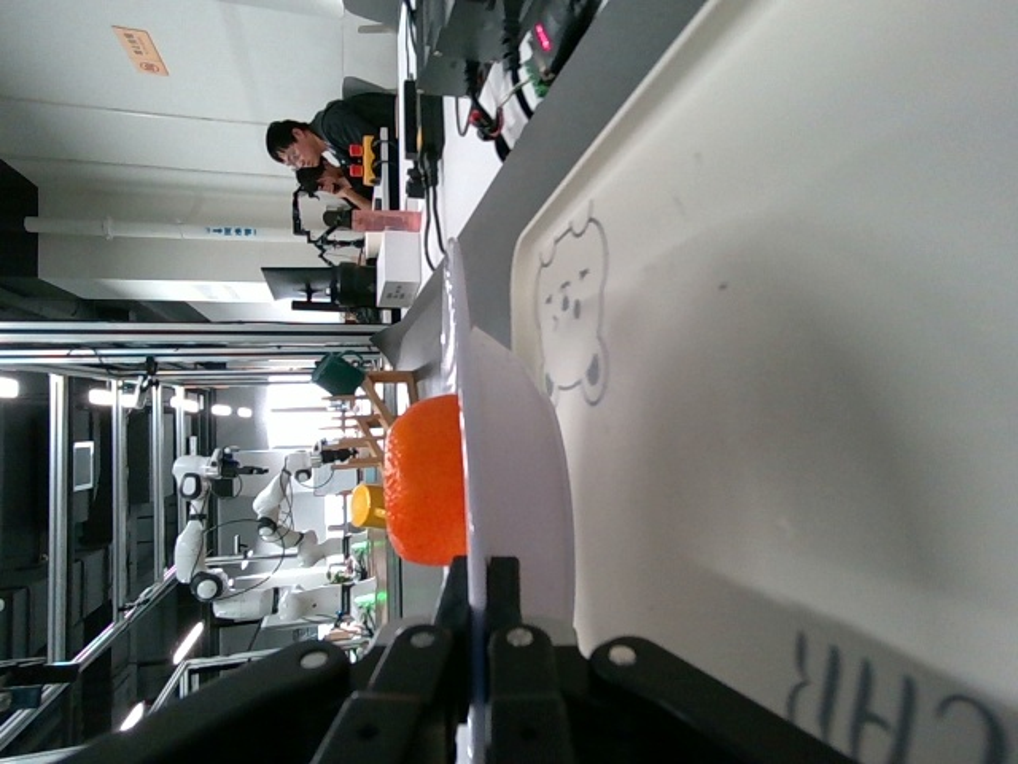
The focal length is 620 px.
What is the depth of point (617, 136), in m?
0.26
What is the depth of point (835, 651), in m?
0.15
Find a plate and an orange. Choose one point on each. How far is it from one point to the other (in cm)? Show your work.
Plate: pixel (517, 460), depth ≈ 18.1 cm
Orange: pixel (423, 478), depth ≈ 20.4 cm
Difference across the image ≈ 3.2 cm
Depth difference = 20.4 - 18.1 = 2.3 cm
Distance = √(difference across the image² + depth difference²) = √(3.2² + 2.3²) = 3.9 cm
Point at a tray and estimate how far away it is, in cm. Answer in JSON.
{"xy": [796, 320], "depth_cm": 16.3}
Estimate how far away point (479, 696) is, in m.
0.12
